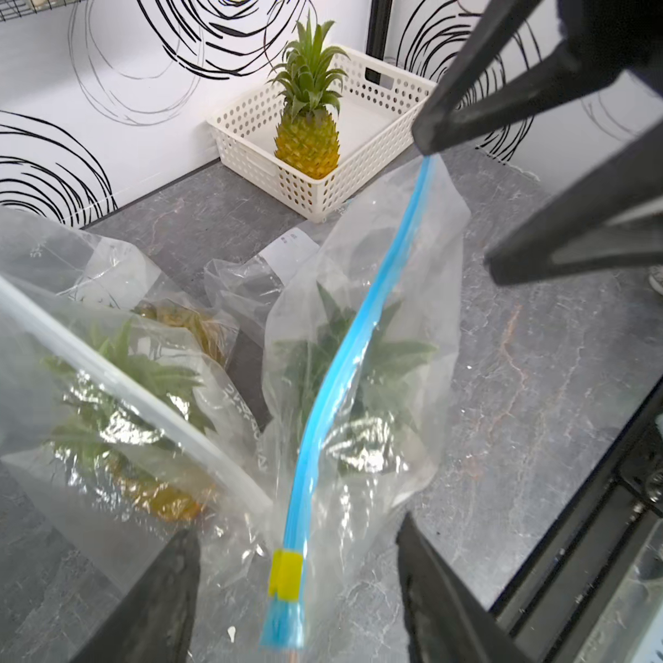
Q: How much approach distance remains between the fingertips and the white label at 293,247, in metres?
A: 0.431 m
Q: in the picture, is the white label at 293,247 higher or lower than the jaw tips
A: higher
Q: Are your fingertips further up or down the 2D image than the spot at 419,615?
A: up
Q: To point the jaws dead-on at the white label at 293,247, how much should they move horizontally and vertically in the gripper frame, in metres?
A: left: 0.002 m / down: 0.038 m
